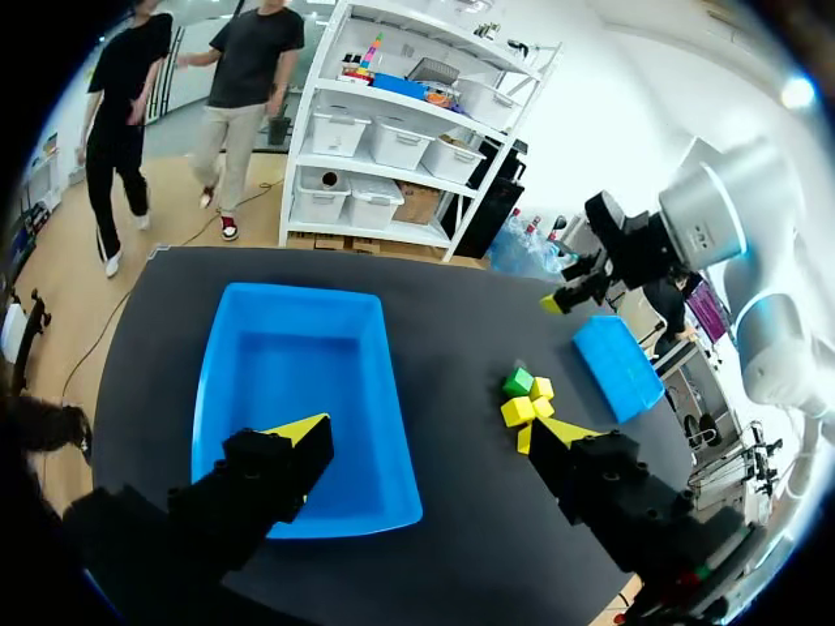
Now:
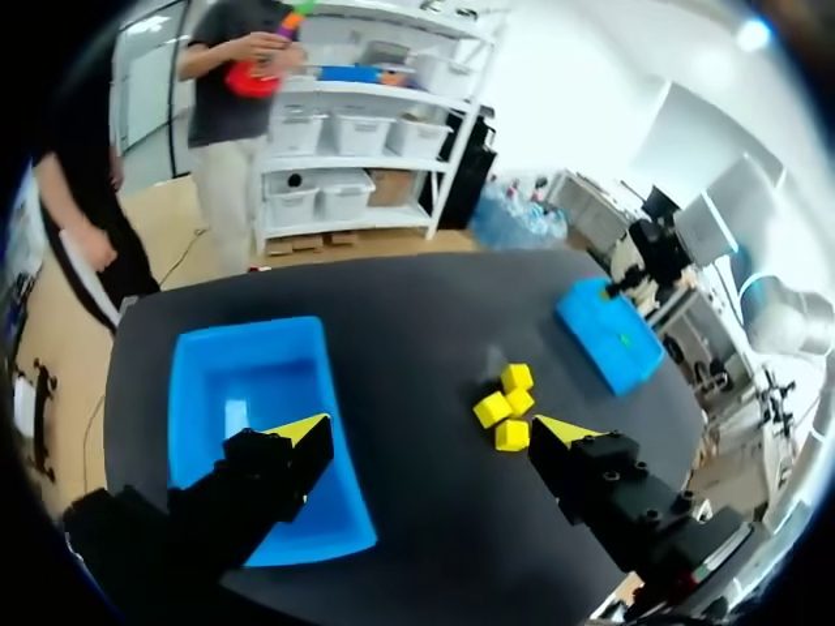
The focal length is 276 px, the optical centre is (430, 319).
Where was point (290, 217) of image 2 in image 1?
[317, 214]
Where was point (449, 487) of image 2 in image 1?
[475, 479]
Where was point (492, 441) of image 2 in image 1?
[515, 441]
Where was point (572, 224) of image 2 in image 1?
hidden
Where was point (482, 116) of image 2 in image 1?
[515, 150]
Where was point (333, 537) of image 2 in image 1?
[358, 519]
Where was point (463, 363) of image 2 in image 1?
[493, 368]
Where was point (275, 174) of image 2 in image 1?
[311, 169]
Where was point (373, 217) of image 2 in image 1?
[396, 230]
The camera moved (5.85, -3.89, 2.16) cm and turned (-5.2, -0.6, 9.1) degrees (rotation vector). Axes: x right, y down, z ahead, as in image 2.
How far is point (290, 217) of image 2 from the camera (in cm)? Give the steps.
In image 1: (317, 214)
Lens distortion: too large to triangulate
Estimated depth ≈ 127.2 cm
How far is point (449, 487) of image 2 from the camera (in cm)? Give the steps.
In image 1: (475, 479)
Lens distortion: too large to triangulate
Estimated depth ≈ 26.0 cm
